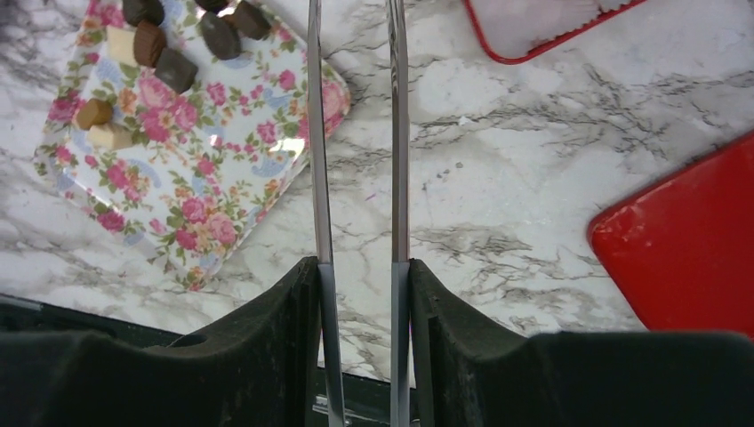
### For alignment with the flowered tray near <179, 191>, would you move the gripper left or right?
Left

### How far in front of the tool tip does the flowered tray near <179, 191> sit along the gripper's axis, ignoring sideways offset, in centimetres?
18.7 centimetres

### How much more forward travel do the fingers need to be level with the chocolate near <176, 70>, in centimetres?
21.0 centimetres

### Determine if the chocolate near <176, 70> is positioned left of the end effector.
Yes

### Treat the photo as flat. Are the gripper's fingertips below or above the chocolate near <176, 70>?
Below

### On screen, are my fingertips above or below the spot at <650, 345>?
Above

